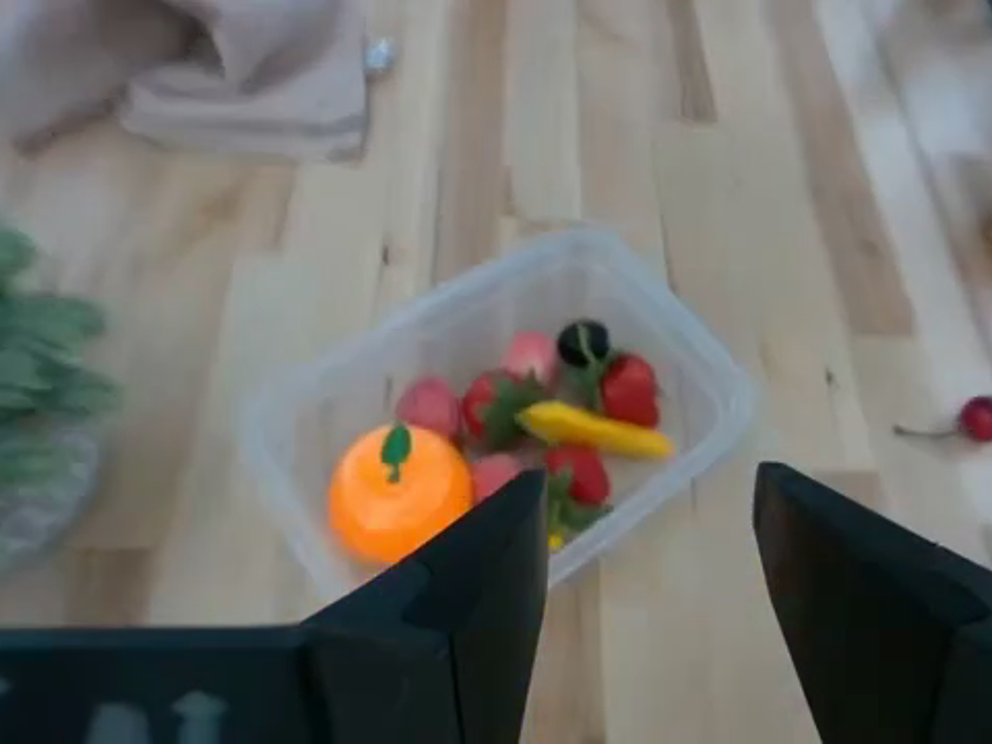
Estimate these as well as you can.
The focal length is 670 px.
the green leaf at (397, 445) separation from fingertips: 15.6 cm
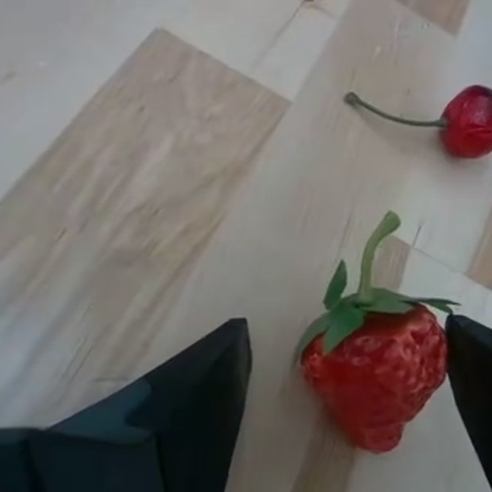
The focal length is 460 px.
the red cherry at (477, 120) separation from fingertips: 8.4 cm
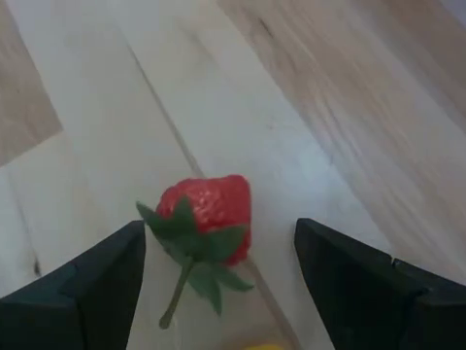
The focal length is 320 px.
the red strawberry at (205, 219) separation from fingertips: 1.4 cm
